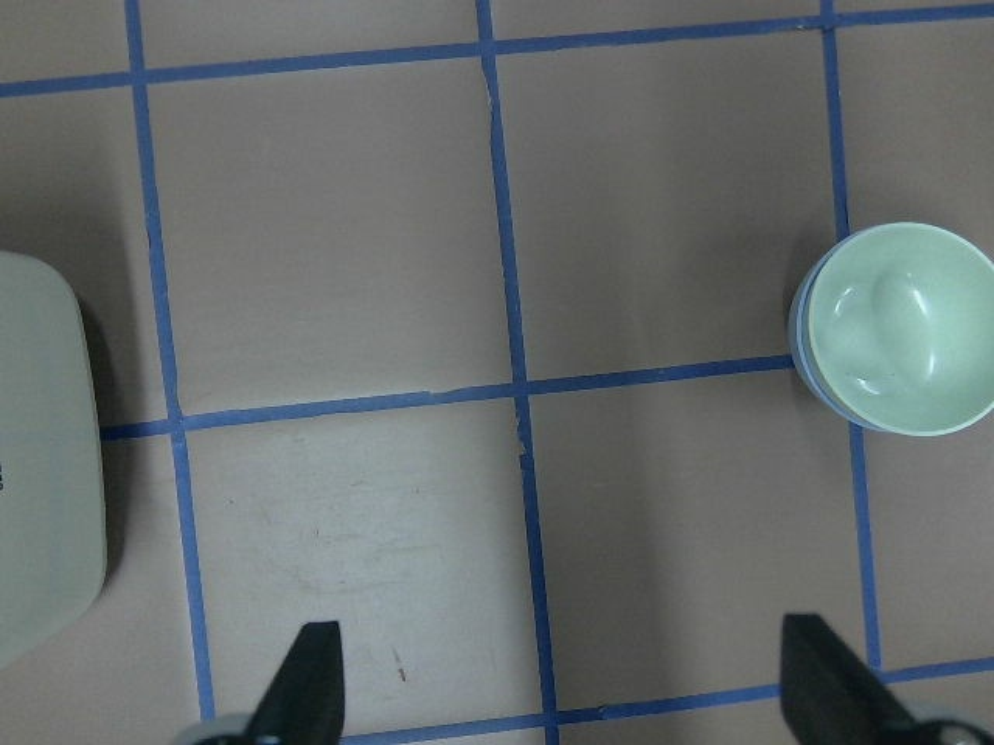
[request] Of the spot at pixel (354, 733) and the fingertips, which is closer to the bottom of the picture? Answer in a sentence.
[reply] The spot at pixel (354, 733) is closer to the bottom edge than the fingertips.
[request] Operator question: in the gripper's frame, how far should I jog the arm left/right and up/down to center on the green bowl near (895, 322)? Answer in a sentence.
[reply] The in-plane displacement from the gripper axis to the green bowl near (895, 322) amounts to 259 mm right and 56 mm up.
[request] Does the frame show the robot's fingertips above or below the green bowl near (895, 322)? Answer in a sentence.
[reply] The robot's fingertips appear below the green bowl near (895, 322) in the frame.
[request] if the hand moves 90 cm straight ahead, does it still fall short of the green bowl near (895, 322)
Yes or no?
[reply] no
